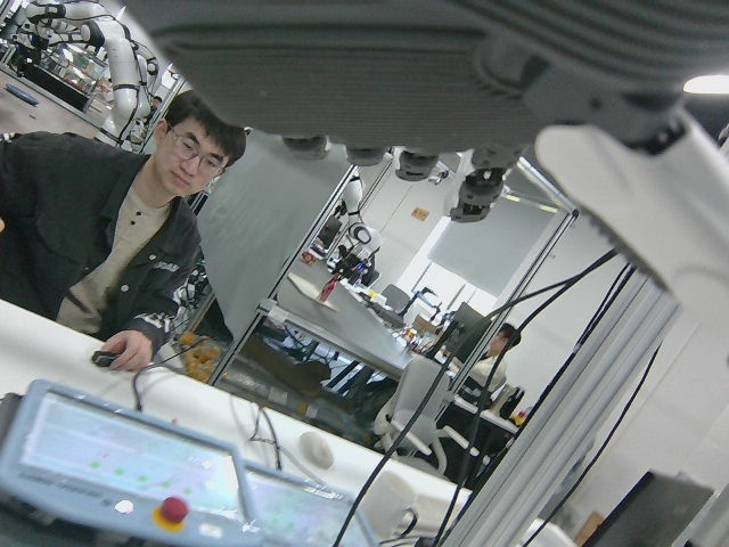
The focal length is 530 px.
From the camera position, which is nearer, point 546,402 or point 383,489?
point 546,402

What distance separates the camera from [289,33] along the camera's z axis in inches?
3.04

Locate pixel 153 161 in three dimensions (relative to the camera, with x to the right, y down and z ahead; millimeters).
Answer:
(-440, -227, 1087)

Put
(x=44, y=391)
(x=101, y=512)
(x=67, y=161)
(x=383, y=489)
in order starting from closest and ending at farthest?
(x=101, y=512) < (x=44, y=391) < (x=383, y=489) < (x=67, y=161)

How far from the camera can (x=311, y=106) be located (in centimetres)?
9.1

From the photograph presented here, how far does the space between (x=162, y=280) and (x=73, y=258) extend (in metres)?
0.182

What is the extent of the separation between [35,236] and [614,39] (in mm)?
1157

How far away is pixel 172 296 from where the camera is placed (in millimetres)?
1193

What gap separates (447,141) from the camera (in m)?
0.099

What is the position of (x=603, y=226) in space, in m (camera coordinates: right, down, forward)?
(0.046, -0.009, 0.102)

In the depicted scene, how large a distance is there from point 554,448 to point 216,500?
0.392m

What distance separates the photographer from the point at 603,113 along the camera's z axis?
7.8cm

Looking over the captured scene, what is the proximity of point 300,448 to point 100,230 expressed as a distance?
0.590m

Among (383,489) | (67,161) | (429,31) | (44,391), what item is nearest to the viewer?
(429,31)

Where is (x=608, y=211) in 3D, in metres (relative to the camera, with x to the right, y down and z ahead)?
(0.043, -0.011, 0.093)

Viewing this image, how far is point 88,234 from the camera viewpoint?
1.049 m

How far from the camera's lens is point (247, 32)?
0.078m

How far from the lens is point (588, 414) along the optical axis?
0.594 meters

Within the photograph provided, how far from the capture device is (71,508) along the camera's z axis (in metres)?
0.465

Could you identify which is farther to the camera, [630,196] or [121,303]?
[121,303]

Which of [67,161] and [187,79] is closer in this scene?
[187,79]

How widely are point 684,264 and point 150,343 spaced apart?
1.004 meters
